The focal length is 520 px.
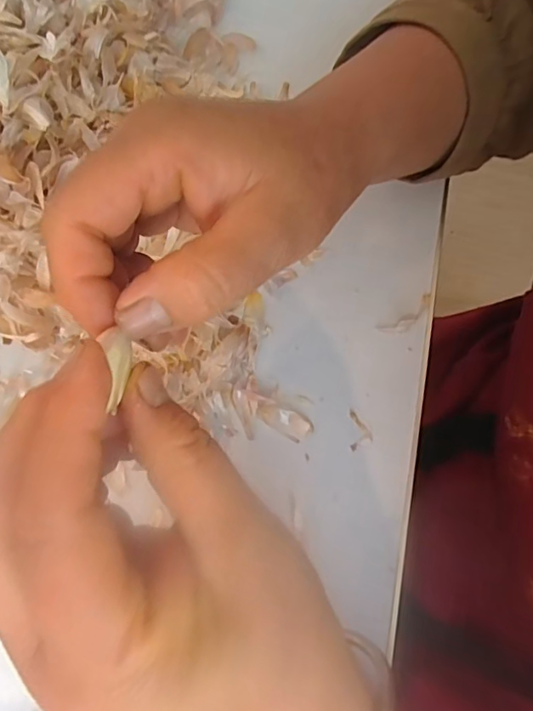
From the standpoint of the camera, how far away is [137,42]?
27.8 centimetres

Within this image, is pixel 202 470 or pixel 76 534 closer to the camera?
pixel 76 534

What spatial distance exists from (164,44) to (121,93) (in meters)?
0.047

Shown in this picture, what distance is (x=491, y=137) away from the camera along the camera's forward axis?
0.265 metres

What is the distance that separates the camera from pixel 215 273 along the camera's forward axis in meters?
0.152

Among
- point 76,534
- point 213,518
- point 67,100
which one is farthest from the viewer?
point 67,100

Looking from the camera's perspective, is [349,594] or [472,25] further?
[349,594]

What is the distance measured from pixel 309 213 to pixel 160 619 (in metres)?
0.124

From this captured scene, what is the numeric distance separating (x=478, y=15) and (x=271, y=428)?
223 millimetres

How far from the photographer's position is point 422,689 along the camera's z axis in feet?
1.531

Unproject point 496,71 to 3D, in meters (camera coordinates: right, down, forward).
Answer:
(0.107, -0.133, 0.237)

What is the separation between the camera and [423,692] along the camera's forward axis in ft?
1.527

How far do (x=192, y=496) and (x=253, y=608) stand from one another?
0.109 feet

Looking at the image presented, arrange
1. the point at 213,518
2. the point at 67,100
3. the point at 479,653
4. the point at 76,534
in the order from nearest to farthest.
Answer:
1. the point at 76,534
2. the point at 213,518
3. the point at 67,100
4. the point at 479,653

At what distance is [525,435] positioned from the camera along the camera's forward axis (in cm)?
30.7

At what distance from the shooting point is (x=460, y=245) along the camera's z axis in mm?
1101

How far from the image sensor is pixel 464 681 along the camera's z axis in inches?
17.37

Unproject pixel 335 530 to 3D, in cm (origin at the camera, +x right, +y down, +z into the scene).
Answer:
(3.3, 8.6, 27.9)

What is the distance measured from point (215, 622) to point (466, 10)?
0.267m

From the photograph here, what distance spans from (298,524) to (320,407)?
5.9 cm

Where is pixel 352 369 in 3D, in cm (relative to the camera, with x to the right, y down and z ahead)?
(4.5, 0.6, 29.2)

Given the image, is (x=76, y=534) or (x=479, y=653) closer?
(x=76, y=534)

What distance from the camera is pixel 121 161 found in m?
0.144
